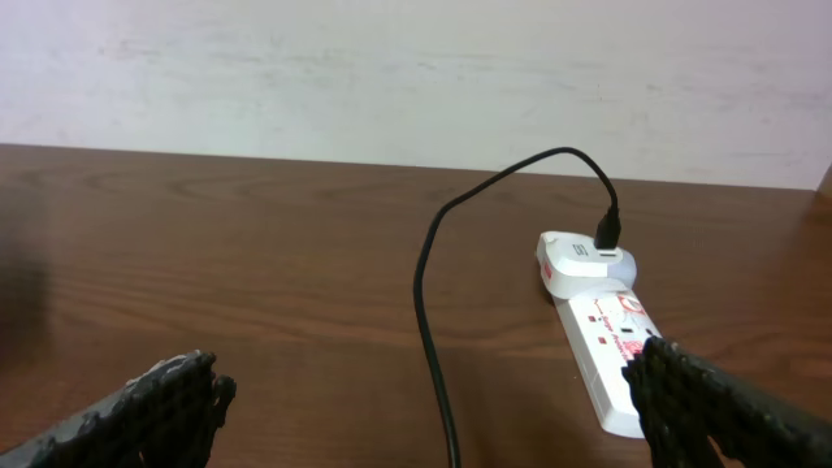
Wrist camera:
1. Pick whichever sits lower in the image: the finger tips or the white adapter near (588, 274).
the finger tips
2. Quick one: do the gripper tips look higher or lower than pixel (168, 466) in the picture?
higher
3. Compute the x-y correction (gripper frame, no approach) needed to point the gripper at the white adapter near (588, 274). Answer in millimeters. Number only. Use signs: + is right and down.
[144, 106]
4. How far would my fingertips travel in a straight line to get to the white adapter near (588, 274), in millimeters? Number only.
293
